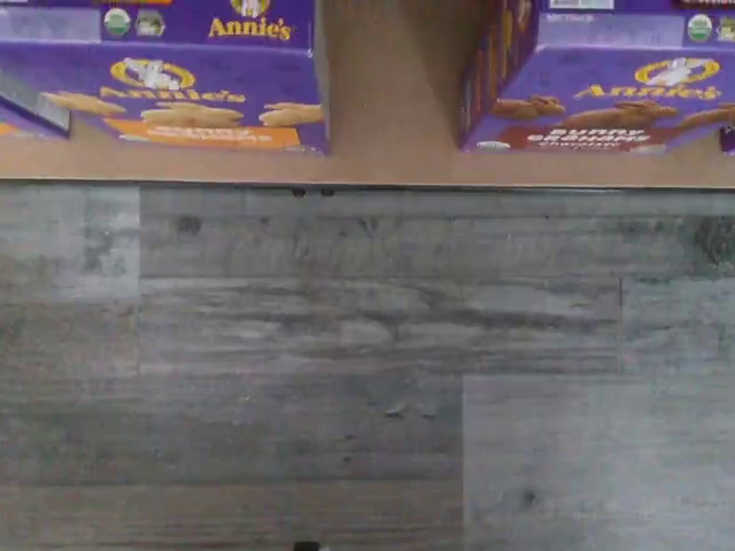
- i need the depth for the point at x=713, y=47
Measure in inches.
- 10.8in.
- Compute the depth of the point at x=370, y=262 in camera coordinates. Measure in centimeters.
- 54.0cm from the camera.
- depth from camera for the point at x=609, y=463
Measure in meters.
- About 0.545m from the camera.
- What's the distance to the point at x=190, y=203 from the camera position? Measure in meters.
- The point at x=190, y=203 sits about 0.534m away.
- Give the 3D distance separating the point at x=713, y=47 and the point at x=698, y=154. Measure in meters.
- About 0.222m.
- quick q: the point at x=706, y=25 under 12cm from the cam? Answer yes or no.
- no
